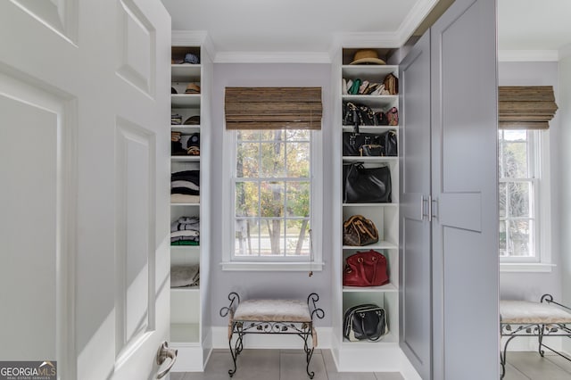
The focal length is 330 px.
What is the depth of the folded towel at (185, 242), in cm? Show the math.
Endpoints: (170, 241), (199, 241)
Actual span ≈ 23.8 cm
Span in pixels = 199 - 170 = 29 px
Depth = focal length × actual span / span in pixels = 330 × 23.8 / 29 = 270.8 cm
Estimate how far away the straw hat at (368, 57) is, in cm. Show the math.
Endpoints: (350, 63), (385, 63)
Actual span ≈ 29.1 cm
Span in pixels = 385 - 350 = 35 px
Depth = focal length × actual span / span in pixels = 330 × 29.1 / 35 = 274.4 cm
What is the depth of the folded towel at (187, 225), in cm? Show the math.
Endpoints: (171, 224), (199, 224)
Actual span ≈ 24.0 cm
Span in pixels = 199 - 171 = 28 px
Depth = focal length × actual span / span in pixels = 330 × 24.0 / 28 = 282.9 cm
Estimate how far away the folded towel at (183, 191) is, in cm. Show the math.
Endpoints: (170, 190), (199, 192)
Actual span ≈ 23.8 cm
Span in pixels = √((199 - 170)² + (192 - 190)²) = 29 px
Depth = focal length × actual span / span in pixels = 330 × 23.8 / 29 = 270.8 cm
